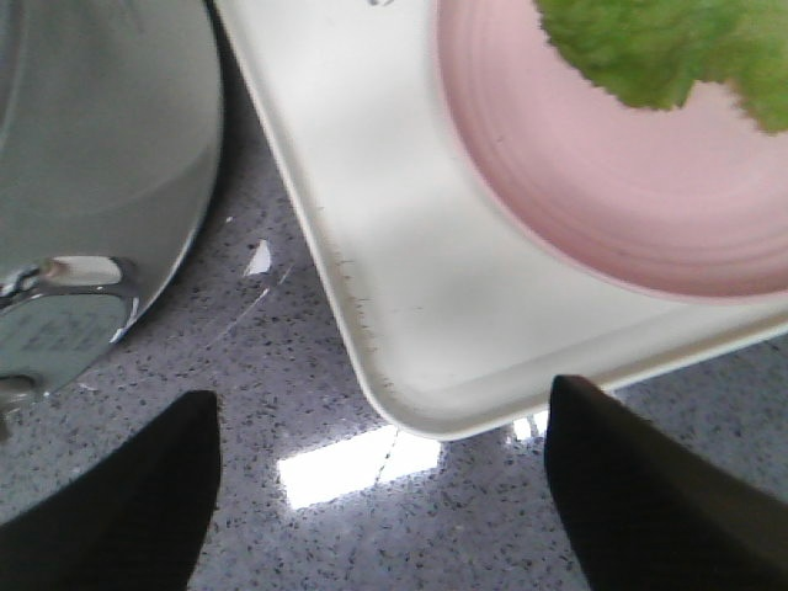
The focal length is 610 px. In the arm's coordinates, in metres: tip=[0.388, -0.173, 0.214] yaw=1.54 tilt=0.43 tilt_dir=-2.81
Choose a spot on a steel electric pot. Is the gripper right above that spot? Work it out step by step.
Steel electric pot: at (100, 185)
Where the gripper would land: (424, 348)
Gap right in the picture ≈ -0.093 m
Gap up in the picture ≈ 0.056 m
Picture right, in the arm's axes = (cos(yaw), sin(yaw)) = (cos(1.54), sin(1.54)) = (0.031, 1.000)
Picture up, in the arm's axes = (-sin(yaw), cos(yaw)) = (-1.000, 0.031)
Move = gap right · picture right + gap up · picture up = -0.093 · (0.031, 1.000) + 0.056 · (-1.000, 0.031) = (-0.059, -0.091) m
Goal = tip + move = (0.388, -0.173) + (-0.059, -0.091) = (0.329, -0.264) m
Length of the move = √((-0.059)² + (-0.091)²) = 0.108 m
Lined up (within 0.02 m)? 0.108 ≥ 0.02, so no
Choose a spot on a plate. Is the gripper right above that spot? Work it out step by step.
Plate: at (591, 198)
Where the gripper would land: (424, 348)
Gap right in the picture ≈ 0.068 m
Gap up in the picture ≈ 0.063 m
Picture right, in the arm's axes = (cos(yaw), sin(yaw)) = (cos(1.54), sin(1.54)) = (0.031, 1.000)
Picture up, in the arm's axes = (-sin(yaw), cos(yaw)) = (-1.000, 0.031)
Move = gap right · picture right + gap up · picture up = 0.068 · (0.031, 1.000) + 0.063 · (-1.000, 0.031) = (-0.061, 0.070) m
Goal = tip + move = (0.388, -0.173) + (-0.061, 0.070) = (0.327, -0.103) m
Length of the move = √((-0.061)² + 0.070²) = 0.093 m
Lined up (within 0.02 m)? 0.093 ≥ 0.02, so no
